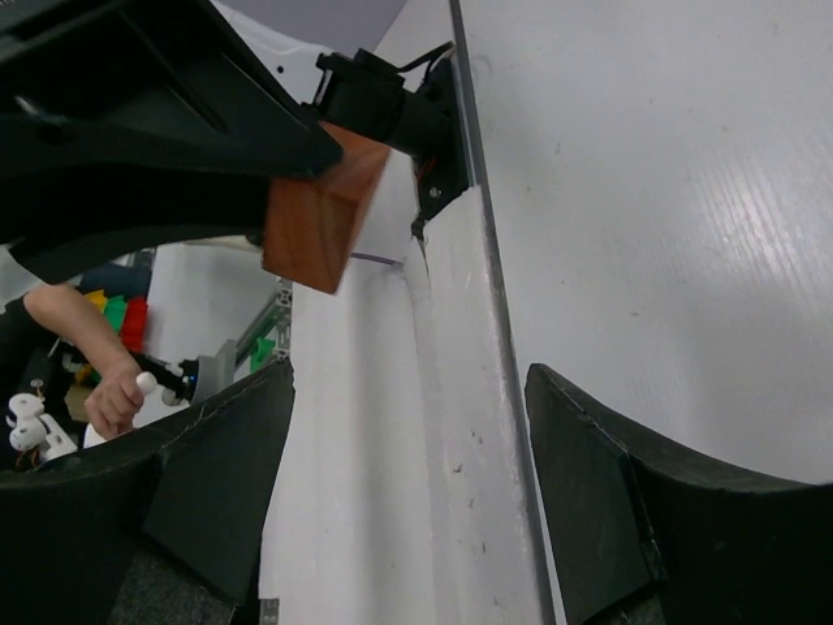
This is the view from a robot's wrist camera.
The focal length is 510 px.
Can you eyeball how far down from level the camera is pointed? 30 deg.
